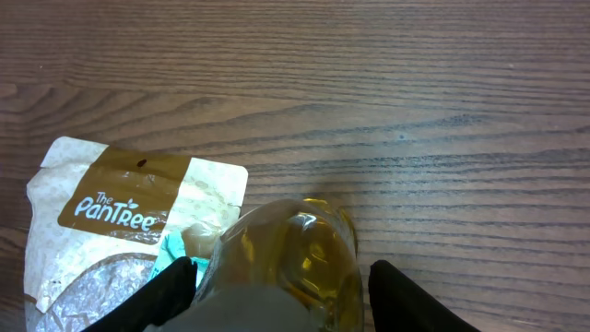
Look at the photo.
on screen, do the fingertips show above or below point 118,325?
above
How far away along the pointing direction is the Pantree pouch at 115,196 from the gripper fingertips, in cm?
10.1 centimeters
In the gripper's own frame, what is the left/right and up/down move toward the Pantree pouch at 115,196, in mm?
120 millimeters left, 32 millimeters down
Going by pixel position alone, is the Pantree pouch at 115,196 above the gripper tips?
yes
